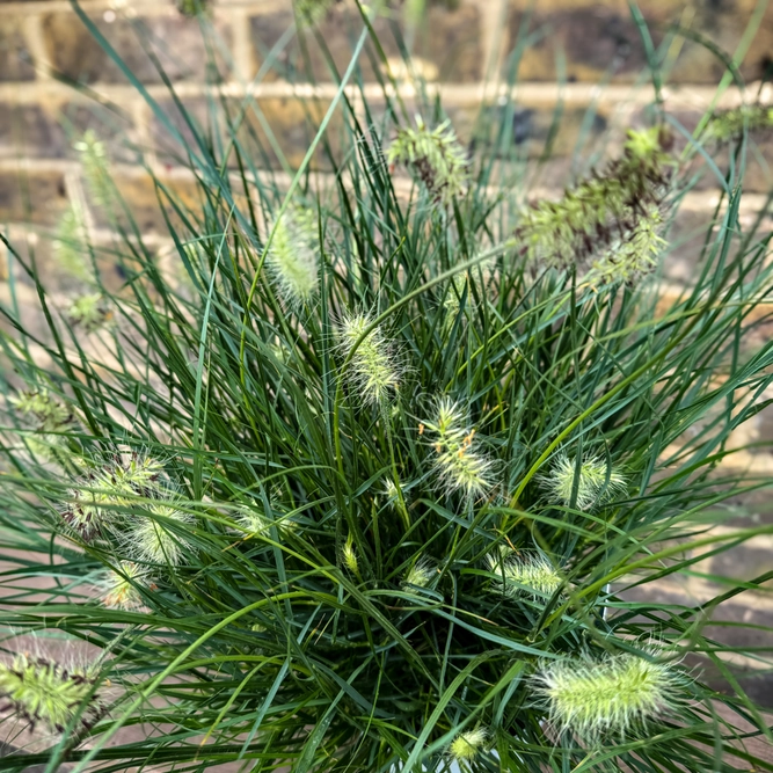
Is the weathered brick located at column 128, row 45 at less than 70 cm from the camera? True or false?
False
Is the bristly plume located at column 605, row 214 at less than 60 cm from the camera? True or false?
True
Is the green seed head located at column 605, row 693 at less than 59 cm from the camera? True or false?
True
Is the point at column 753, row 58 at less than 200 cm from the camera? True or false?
True
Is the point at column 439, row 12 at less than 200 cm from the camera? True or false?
True
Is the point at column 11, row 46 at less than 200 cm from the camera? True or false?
True
